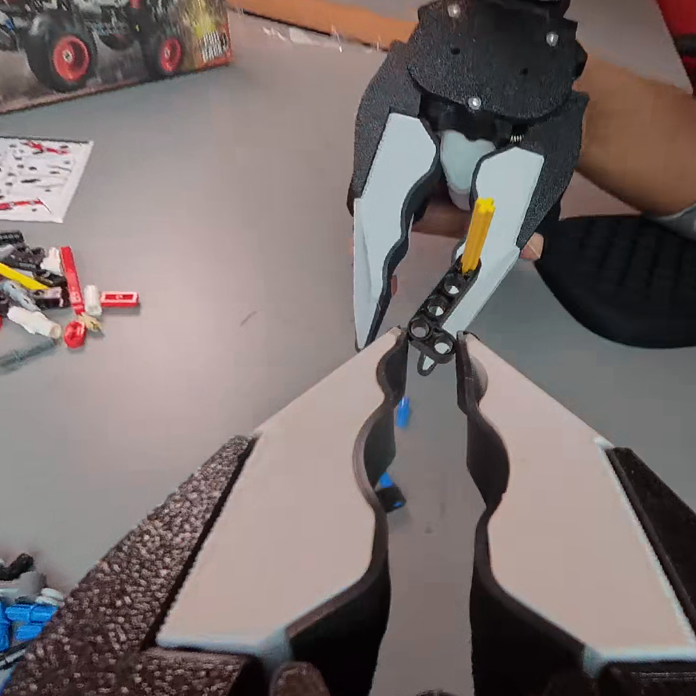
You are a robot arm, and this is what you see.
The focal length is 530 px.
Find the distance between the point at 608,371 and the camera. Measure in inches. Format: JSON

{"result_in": 11.1}

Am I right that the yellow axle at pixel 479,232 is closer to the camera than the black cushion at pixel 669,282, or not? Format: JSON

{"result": true}

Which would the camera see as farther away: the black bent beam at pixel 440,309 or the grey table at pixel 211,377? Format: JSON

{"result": "grey table"}

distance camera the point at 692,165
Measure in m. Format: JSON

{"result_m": 0.311}

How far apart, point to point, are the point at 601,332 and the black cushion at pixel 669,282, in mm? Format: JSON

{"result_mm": 63}

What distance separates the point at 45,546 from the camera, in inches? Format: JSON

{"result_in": 8.0}

